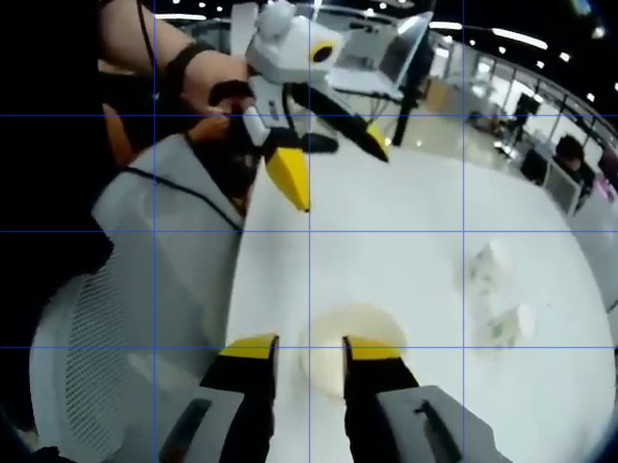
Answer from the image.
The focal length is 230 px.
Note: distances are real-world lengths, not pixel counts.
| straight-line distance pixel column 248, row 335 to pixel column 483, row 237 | 45.4 centimetres |
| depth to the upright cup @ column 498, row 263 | 21.3 centimetres |
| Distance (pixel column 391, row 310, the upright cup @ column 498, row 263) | 15.8 centimetres |
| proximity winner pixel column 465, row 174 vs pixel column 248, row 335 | pixel column 248, row 335 |
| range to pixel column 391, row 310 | 25.8 centimetres |
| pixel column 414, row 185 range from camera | 44.9 centimetres |
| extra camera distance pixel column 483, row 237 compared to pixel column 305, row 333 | 12.6 centimetres |
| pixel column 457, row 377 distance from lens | 19.2 centimetres |
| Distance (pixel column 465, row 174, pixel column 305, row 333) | 60.8 centimetres |
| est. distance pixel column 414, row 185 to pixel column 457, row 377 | 38.3 centimetres |
